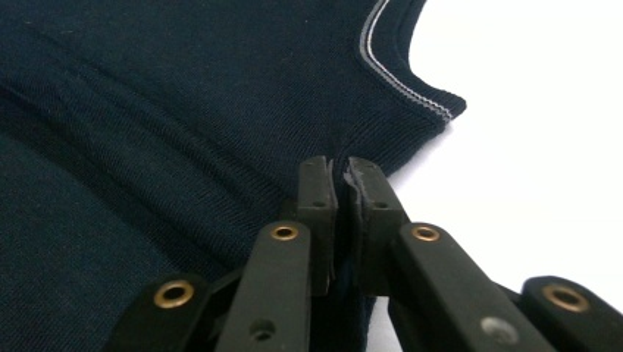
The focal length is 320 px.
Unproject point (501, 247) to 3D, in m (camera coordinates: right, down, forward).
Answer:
(0.082, 0.031, 0.136)

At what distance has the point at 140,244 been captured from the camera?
0.425ft

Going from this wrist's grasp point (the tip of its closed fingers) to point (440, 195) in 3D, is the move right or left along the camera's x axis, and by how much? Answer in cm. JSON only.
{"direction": "right", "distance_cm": 5.2}

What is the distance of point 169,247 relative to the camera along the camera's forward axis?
5.01 inches

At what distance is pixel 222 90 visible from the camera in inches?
7.11

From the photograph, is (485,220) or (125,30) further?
(125,30)

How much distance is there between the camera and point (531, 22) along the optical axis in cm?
22.7

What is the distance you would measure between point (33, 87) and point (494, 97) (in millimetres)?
265

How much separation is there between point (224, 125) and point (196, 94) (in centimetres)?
2.9

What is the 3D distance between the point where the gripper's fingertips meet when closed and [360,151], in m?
0.038

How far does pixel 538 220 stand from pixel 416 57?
4.68 inches

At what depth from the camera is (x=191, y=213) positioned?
0.132 metres

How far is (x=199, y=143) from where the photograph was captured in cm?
16.1

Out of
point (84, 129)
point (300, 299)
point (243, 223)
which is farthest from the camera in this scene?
point (84, 129)

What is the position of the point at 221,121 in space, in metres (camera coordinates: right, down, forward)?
(-0.047, -0.029, 0.167)

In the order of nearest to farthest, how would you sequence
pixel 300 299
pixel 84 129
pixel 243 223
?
pixel 300 299, pixel 243 223, pixel 84 129

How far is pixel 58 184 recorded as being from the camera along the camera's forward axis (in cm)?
15.4

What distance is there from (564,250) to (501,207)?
1.15 inches

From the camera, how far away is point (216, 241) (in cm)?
12.3

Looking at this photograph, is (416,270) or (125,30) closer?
(416,270)

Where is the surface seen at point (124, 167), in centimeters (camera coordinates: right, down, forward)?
(-8.9, -0.4, 15.2)

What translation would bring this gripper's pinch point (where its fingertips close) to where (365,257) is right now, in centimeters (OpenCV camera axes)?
(0.5, 1.5, -3.0)

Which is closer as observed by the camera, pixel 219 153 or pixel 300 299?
pixel 300 299

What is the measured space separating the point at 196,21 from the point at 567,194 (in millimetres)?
239

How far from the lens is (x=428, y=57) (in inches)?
8.04

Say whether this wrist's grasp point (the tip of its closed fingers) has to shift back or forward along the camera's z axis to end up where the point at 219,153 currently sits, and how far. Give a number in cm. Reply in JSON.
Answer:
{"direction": "forward", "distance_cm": 4.4}

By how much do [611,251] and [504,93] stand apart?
98 millimetres
